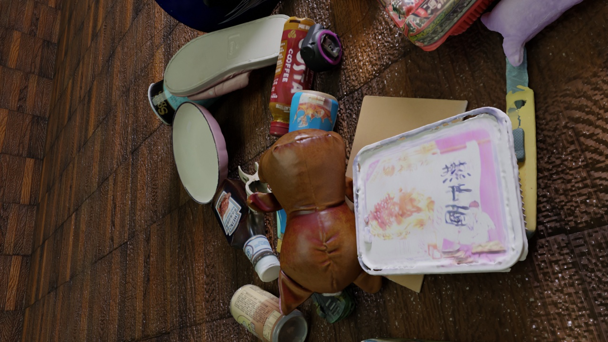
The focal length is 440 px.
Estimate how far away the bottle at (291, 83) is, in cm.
65.0
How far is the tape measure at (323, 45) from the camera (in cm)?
60.9
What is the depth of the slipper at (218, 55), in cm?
75.8
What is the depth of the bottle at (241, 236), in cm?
68.9
